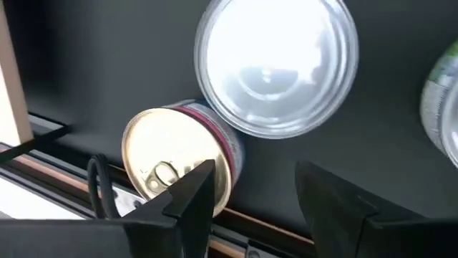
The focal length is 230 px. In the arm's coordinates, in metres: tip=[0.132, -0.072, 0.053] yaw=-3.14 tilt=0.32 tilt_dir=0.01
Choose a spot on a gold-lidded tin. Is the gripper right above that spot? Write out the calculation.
Gold-lidded tin: at (169, 143)
Going straight down, the gripper lands at: (274, 127)
Gap right in the image ~ -0.061 m
Gap up in the image ~ -0.003 m
Image right, in the arm's axes = (cos(yaw), sin(yaw)) = (cos(-3.14), sin(-3.14)) = (-1.000, -0.002)
Image up, in the arm's axes = (-sin(yaw), cos(yaw)) = (0.002, -1.000)
Move = gap right * image right + gap up * image up = -0.061 * (-1.000, -0.002) + (-0.003) * (0.002, -1.000) = (0.061, 0.003) m
Target = tip + move = (0.132, -0.072) + (0.061, 0.003) = (0.193, -0.069) m
Length of the move = sqrt(0.061**2 + 0.003**2) = 0.061 m
Lined up (within 0.02 m)? 0.061 >= 0.02, so no
